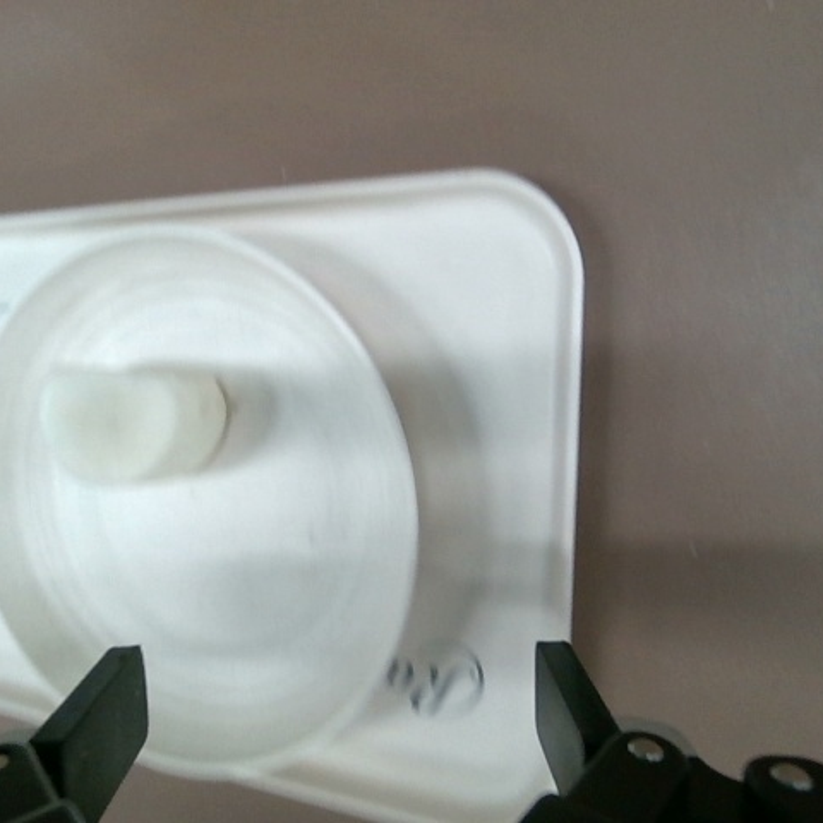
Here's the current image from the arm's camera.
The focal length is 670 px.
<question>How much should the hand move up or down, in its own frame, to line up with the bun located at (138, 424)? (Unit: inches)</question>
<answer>The up/down move of the end effector in its own frame that lines it up with the bun located at (138, 424) is 1.9 in up.</answer>
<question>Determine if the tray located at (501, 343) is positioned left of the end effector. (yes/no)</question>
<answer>no</answer>
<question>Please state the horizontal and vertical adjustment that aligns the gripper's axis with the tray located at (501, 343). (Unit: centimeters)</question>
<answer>The gripper should go 4.8 cm to the right and 7.6 cm up.</answer>
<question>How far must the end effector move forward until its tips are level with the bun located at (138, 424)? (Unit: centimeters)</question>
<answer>About 6.6 cm, forward only.</answer>
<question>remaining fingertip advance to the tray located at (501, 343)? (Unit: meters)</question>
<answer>The tray located at (501, 343): 0.055 m.</answer>
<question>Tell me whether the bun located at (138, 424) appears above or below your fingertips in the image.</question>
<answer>In the image, the bun located at (138, 424) is above the fingertips.</answer>
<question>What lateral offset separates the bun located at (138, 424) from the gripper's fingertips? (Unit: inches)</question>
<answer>2.8 in to the left, approximately.</answer>
